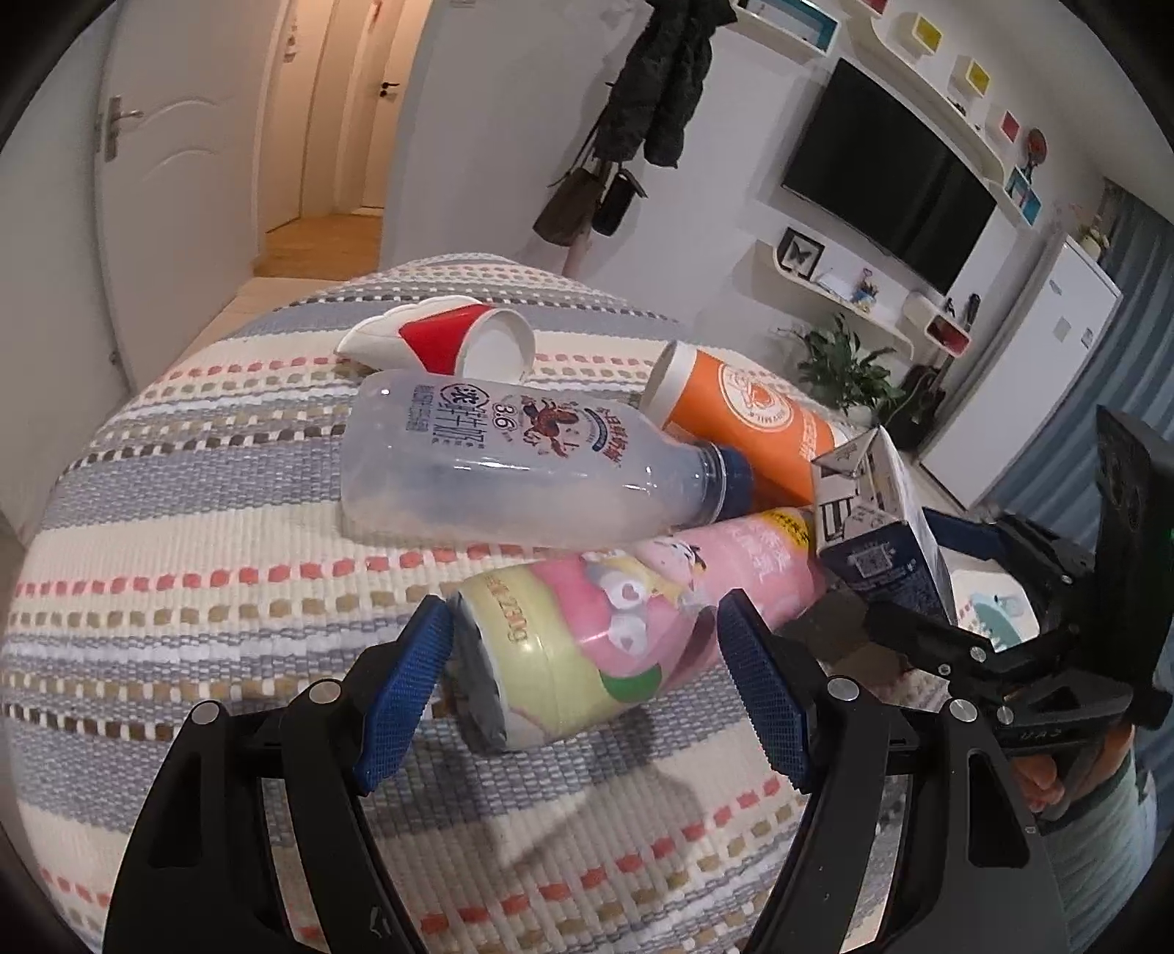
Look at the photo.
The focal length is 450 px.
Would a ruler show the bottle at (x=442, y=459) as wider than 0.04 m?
yes
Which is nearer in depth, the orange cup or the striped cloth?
the striped cloth
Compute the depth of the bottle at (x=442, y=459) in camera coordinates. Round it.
0.14 m
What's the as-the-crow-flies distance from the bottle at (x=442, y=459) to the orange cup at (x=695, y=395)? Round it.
0.12 m
